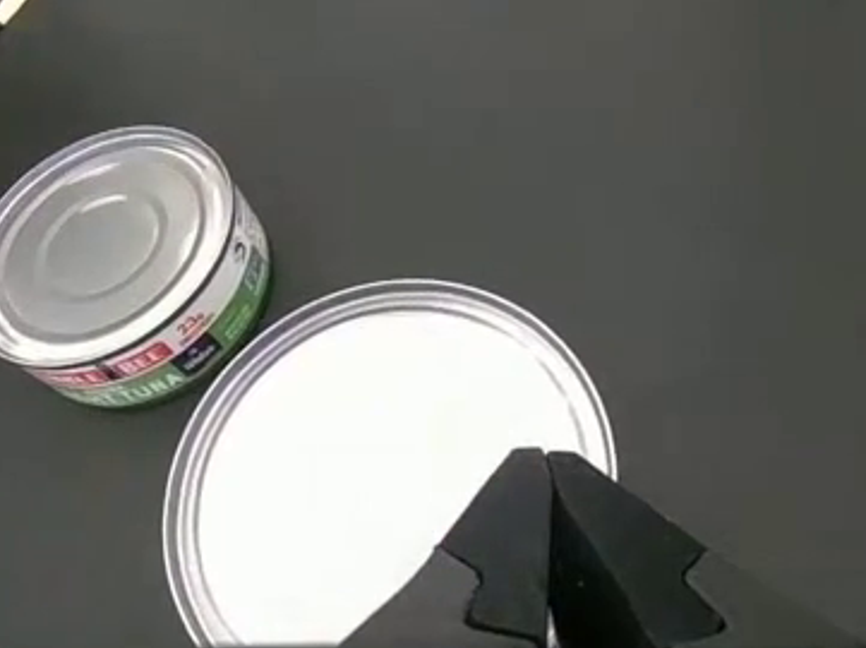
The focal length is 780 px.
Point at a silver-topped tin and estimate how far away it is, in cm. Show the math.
Pixel: (116, 265)
Edges: (24, 366), (224, 166)
Size in pixels = √((224 - 24)² + (366 - 166)²) = 283 px
Real size ≈ 8.0 cm
Distance from the camera = focal length × real size / size in pixels = 780 × 8.0 / 283 = 22.0 cm
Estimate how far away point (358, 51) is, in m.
0.30
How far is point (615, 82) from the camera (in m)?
0.27
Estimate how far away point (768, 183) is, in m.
0.24
